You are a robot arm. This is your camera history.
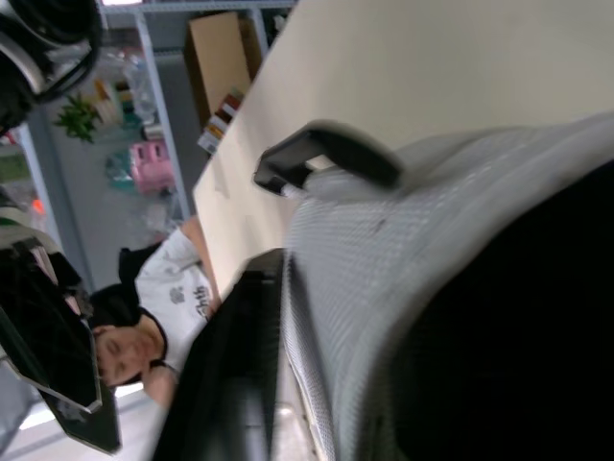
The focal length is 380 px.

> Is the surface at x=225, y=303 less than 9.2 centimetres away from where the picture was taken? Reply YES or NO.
YES
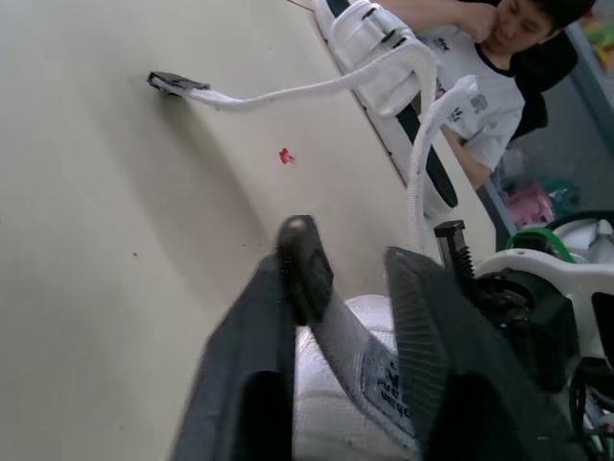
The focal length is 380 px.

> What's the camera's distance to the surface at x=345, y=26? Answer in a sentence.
I'd say 35.5 centimetres.
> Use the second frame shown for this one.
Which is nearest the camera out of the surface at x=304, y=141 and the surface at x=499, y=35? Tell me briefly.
The surface at x=304, y=141, I think.
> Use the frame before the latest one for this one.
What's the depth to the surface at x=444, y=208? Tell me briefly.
Roughly 5.8 centimetres from the viewpoint.
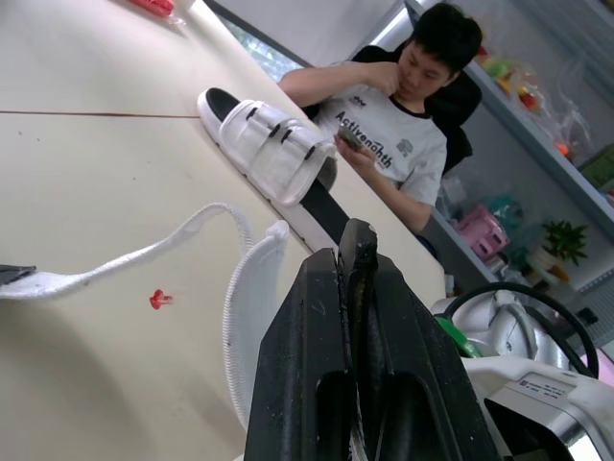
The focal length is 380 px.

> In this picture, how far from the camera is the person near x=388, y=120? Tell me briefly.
Roughly 107.8 centimetres from the viewpoint.
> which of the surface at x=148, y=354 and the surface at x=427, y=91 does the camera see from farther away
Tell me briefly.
Probably the surface at x=427, y=91.
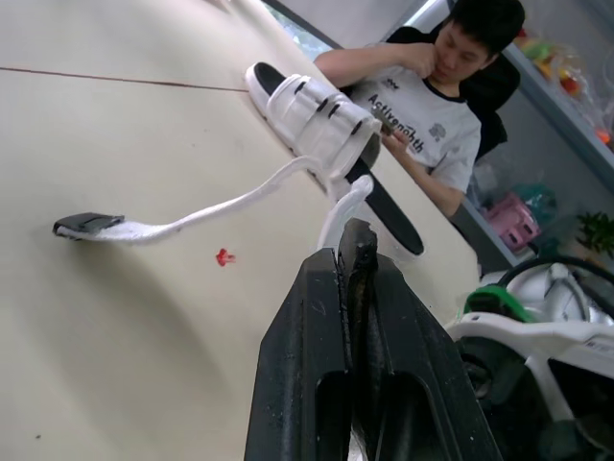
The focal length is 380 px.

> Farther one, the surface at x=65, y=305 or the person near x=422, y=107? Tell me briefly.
Probably the person near x=422, y=107.
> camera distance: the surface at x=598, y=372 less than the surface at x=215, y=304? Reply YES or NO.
YES
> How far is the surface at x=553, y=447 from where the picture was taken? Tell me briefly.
Looks like 15.3 centimetres.
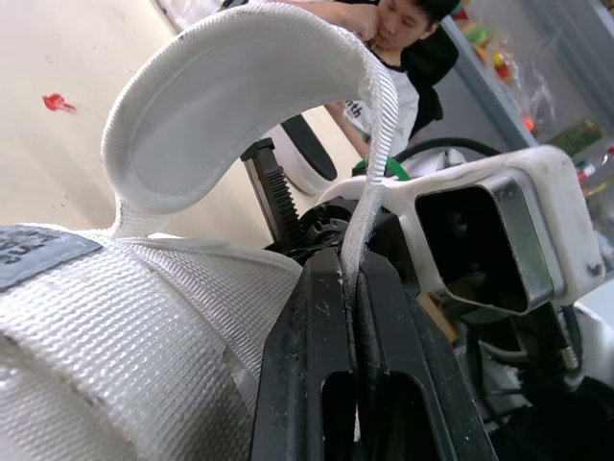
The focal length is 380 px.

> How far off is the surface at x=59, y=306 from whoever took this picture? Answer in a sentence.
The depth is 6.6 centimetres.
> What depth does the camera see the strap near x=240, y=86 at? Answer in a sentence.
The strap near x=240, y=86 sits about 10.0 centimetres away.
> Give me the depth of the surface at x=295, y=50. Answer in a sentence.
The surface at x=295, y=50 sits about 8.7 centimetres away.
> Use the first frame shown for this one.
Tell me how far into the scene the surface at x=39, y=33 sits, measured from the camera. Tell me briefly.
Estimated at 22.5 centimetres.
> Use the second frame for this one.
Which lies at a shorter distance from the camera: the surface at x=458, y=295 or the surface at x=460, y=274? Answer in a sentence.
It's the surface at x=458, y=295.
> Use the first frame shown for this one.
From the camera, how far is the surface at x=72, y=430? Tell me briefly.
Approximately 13.2 centimetres.
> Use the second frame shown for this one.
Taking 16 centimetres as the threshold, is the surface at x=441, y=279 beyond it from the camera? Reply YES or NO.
NO
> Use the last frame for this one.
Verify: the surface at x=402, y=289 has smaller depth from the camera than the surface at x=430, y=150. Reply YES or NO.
YES
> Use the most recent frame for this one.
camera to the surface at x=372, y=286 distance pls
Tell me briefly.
Looks like 7.4 centimetres.
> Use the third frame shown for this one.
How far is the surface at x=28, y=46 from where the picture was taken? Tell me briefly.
Estimated at 26.5 centimetres.
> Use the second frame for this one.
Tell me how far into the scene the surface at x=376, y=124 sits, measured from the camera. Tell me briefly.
36.9 centimetres or so.
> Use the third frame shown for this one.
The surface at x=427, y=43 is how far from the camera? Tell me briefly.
Roughly 94.3 centimetres.
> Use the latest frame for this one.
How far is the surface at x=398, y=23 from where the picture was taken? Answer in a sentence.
I'd say 96.5 centimetres.
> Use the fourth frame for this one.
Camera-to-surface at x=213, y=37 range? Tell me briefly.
Close to 41.6 centimetres.
